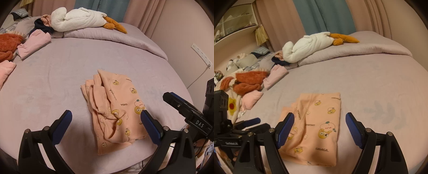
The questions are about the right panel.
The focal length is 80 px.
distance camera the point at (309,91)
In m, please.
The point at (309,91) sits about 0.382 m away.
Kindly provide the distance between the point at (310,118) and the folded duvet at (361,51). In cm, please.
Looks like 54.2 cm.
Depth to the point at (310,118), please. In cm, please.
The camera is 25.5 cm from the point at (310,118).
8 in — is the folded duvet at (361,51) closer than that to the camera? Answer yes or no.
No
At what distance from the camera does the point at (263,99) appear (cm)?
Roughly 49.8 cm from the viewpoint.
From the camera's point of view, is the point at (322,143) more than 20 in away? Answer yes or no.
No
